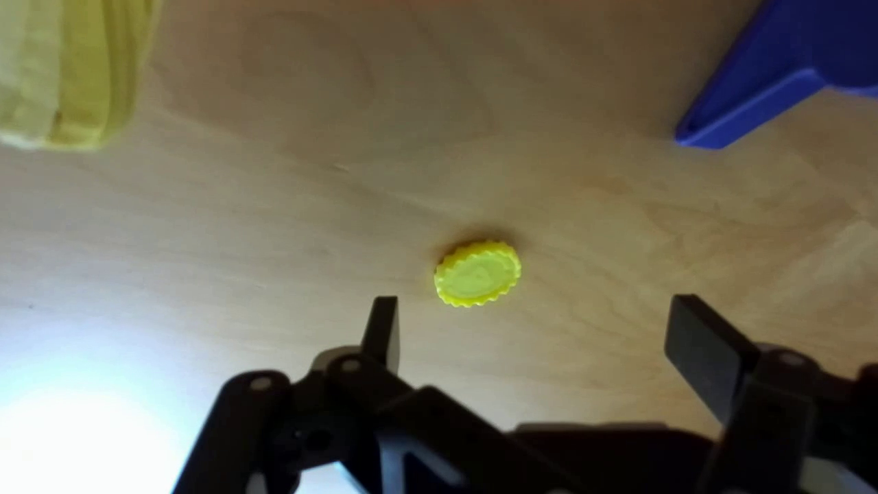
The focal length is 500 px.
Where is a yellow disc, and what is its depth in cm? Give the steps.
Pixel: (477, 274)
Edges: (434, 278), (521, 267)
Span in pixels = √((521 − 434)² + (278 − 267)²) = 88 px
Actual span ≈ 3.2 cm
Distance = focal length × actual span ÷ span in pixels = 500 × 3.2 ÷ 88 = 18.2 cm
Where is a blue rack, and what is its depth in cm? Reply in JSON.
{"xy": [775, 76], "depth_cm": 12.7}
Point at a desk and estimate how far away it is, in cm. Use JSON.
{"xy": [288, 226], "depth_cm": 14.6}
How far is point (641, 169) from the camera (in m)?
0.165
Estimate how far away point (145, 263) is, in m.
0.142
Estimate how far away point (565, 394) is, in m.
0.302
